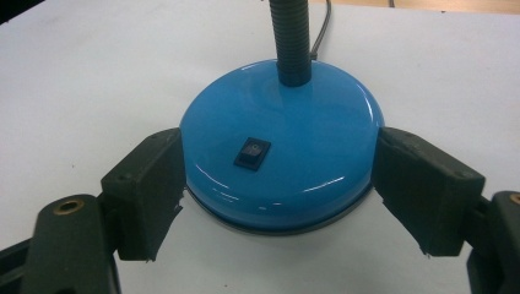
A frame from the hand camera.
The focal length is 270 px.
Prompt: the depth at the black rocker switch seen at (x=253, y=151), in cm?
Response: 16 centimetres or so.

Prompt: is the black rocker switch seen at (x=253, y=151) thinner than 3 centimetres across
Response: yes

